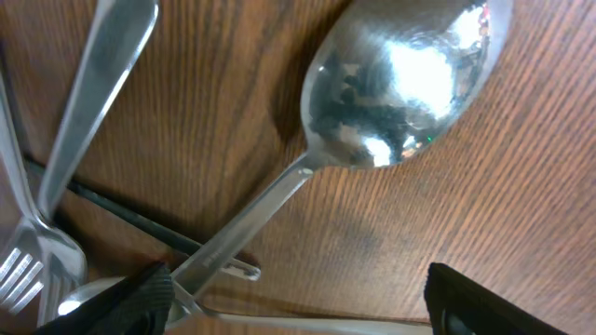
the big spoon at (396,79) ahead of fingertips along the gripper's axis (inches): 0.4
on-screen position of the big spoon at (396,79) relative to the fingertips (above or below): above
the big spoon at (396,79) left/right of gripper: right
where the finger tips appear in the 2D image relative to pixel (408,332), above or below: above
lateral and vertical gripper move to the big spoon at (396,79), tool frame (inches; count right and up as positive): [1.1, 2.3]
